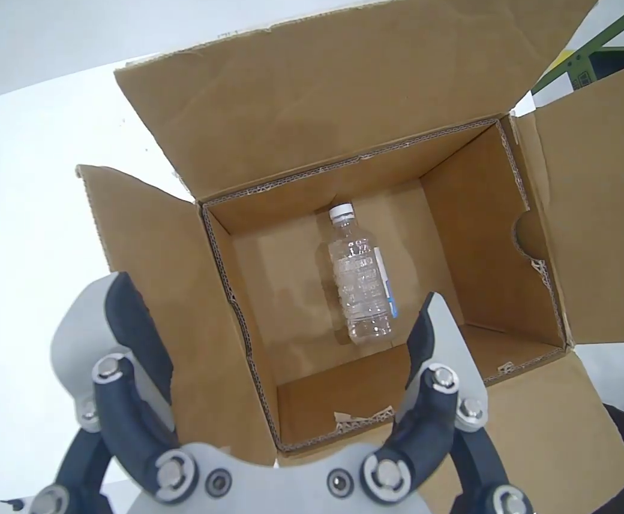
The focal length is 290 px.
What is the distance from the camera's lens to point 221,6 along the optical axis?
1088mm

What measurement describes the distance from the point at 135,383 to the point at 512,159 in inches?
14.18

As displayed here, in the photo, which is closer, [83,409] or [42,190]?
[83,409]

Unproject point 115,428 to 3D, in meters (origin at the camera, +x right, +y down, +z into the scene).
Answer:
(-0.049, 0.043, 0.062)

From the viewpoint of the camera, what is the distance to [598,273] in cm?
26.6

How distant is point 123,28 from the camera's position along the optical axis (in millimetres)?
1017

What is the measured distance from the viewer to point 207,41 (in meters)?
0.14

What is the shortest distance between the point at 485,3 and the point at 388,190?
276 mm

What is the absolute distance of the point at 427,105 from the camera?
237 millimetres

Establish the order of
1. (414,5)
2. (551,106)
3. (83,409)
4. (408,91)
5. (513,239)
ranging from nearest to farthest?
(83,409)
(414,5)
(408,91)
(551,106)
(513,239)

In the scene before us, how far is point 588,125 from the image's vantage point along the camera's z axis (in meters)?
0.26

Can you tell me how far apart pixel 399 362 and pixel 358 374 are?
0.05m

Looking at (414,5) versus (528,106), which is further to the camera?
(528,106)

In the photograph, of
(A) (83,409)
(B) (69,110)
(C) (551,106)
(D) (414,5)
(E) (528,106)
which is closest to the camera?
(A) (83,409)

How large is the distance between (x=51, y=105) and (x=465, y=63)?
518 millimetres

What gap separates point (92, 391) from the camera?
0.08 metres

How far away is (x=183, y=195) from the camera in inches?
15.66

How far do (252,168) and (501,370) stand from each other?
0.966ft

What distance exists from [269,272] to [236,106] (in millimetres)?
254

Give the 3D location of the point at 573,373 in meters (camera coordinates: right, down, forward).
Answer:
(0.250, 0.110, 0.271)

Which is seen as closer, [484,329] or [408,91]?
[408,91]

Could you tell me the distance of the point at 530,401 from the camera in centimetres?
25.8

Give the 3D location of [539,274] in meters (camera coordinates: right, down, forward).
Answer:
(0.227, 0.017, 0.299)
